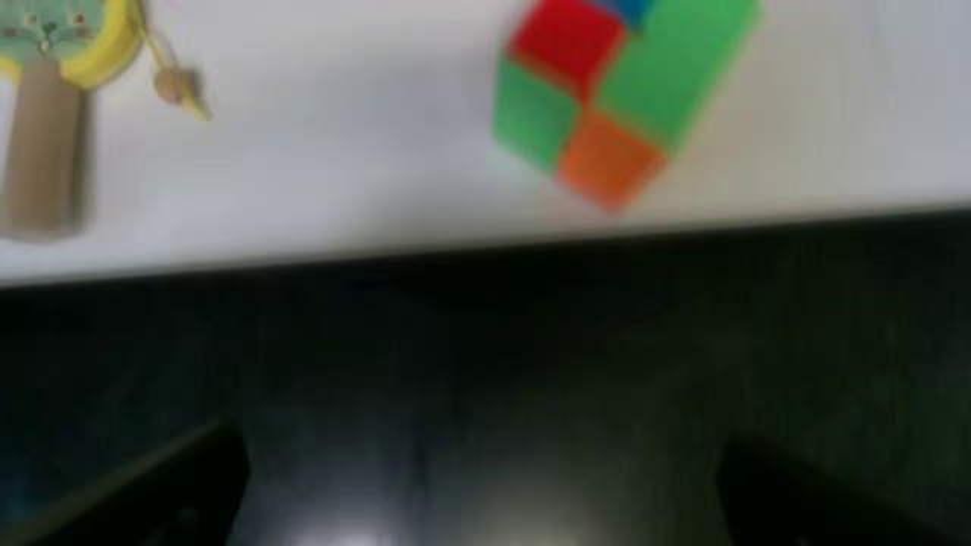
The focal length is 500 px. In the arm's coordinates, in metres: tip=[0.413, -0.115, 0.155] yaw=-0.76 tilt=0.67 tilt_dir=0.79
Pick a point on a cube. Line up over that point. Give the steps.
Cube: pixel (622, 82)
Going straight down, the gripper lands at: (477, 376)
Offset right in the picture ≈ 0.033 m
Offset up in the picture ≈ 0.083 m
Picture right, in the arm's axes = (cos(yaw), sin(yaw)) = (cos(-0.76), sin(-0.76)) = (0.725, -0.689)
Picture up, in the arm's axes = (-sin(yaw), cos(yaw)) = (0.689, 0.725)
Move = offset right × picture right + offset up × picture up = 0.033 × (0.725, -0.689) + 0.083 × (0.689, 0.725) = (0.081, 0.037) m
Target = tip + move = (0.413, -0.115) + (0.081, 0.037) = (0.494, -0.078) m
Length of the move = √(0.081² + 0.037²) = 0.089 m
Lined up already (within 0.02 m)? 0.089 ≥ 0.02, so no
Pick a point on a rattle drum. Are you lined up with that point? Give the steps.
Rattle drum: pixel (53, 91)
Going straight down, the gripper lands at: (477, 376)
Offset right in the picture ≈ -0.142 m
Offset up in the picture ≈ 0.096 m
Picture right, in the arm's axes = (cos(yaw), sin(yaw)) = (cos(-0.76), sin(-0.76)) = (0.725, -0.689)
Picture up, in the arm's axes = (-sin(yaw), cos(yaw)) = (0.689, 0.725)
Move = offset right × picture right + offset up × picture up = -0.142 × (0.725, -0.689) + 0.096 × (0.689, 0.725) = (-0.037, 0.167) m
Target = tip + move = (0.413, -0.115) + (-0.037, 0.167) = (0.376, 0.052) m
Length of the move = √((-0.037)² + 0.167²) = 0.171 m
Lined up (within 0.02 m)? 0.171 ≥ 0.02, so no
